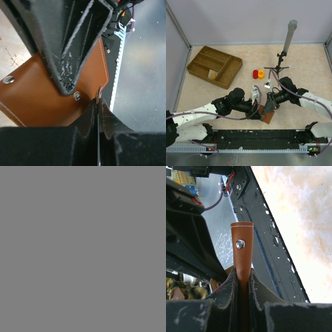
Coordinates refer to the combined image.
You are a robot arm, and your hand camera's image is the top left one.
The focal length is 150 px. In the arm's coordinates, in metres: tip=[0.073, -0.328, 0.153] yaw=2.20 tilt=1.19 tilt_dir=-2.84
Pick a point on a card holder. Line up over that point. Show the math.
Card holder: pixel (32, 103)
Where the gripper would land: (47, 107)
Gap right in the picture ≈ -0.062 m
Gap up in the picture ≈ -0.004 m
Picture right, in the arm's axes = (cos(yaw), sin(yaw)) = (cos(2.20), sin(2.20)) = (-0.589, 0.808)
Picture up, in the arm's axes = (-sin(yaw), cos(yaw)) = (-0.808, -0.589)
Move = gap right × picture right + gap up × picture up = -0.062 × (-0.589, 0.808) + (-0.004) × (-0.808, -0.589) = (0.040, -0.048) m
New position = tip + move = (0.073, -0.328) + (0.040, -0.048) = (0.113, -0.376) m
Distance to move = √(0.040² + (-0.048)²) = 0.062 m
Lined up to begin with (within 0.02 m)? 0.062 ≥ 0.02, so no
